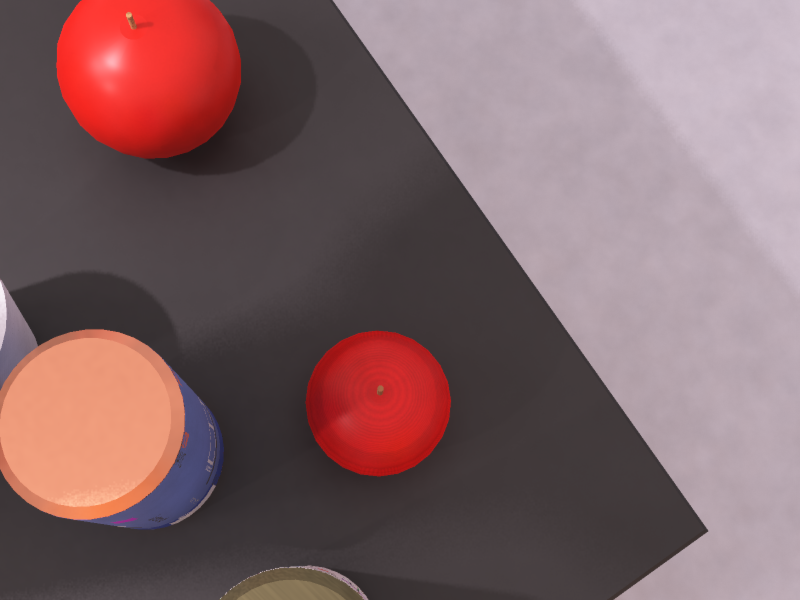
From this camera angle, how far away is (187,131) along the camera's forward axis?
0.47 metres

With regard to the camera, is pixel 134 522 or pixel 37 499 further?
pixel 134 522

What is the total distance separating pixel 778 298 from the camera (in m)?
1.23

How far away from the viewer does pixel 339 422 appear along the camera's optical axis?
0.43 metres

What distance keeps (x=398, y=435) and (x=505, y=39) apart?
0.96m

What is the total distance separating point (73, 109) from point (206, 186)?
0.07 meters

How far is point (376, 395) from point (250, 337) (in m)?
0.09

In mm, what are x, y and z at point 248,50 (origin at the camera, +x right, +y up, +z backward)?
(-76, 126, -527)

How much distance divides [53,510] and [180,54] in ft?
0.66

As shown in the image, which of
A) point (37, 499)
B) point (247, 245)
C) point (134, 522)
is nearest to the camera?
point (37, 499)

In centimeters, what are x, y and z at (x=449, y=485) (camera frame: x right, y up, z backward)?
(2.3, -8.5, -47.8)

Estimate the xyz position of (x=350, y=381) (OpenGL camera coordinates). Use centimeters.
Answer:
(-2.0, -3.4, -43.1)

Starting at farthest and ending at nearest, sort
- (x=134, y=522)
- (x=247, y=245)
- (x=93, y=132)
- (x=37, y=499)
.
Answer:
1. (x=247, y=245)
2. (x=93, y=132)
3. (x=134, y=522)
4. (x=37, y=499)

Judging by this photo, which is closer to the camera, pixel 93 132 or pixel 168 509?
pixel 168 509

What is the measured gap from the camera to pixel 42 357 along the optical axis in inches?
14.26

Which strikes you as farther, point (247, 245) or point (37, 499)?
point (247, 245)

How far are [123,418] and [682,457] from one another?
3.063 feet

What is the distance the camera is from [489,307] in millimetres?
500

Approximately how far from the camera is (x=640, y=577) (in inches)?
18.62

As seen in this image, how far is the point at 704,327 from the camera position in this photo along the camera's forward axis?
48.09 inches

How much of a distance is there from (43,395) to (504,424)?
215mm

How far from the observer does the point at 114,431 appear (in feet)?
1.17

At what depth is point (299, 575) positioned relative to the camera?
350mm
